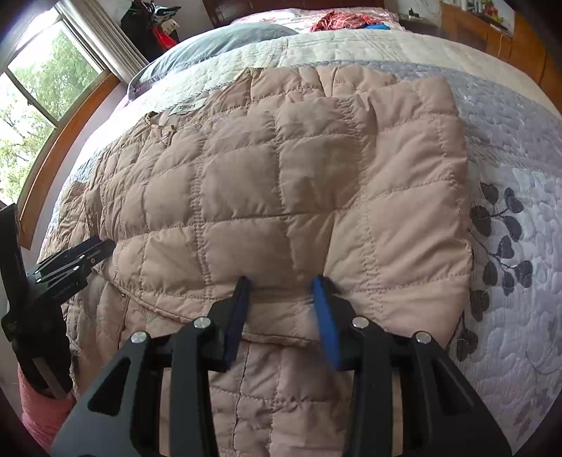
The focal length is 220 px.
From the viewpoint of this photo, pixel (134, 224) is 15.1cm away.
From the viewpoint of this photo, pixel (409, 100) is 11.0cm away.
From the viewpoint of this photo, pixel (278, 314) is 10.9cm away.
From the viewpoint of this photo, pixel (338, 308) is 8.7cm away.
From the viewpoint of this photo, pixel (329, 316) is 8.3cm away.
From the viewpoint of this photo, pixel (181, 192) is 13.4cm away.
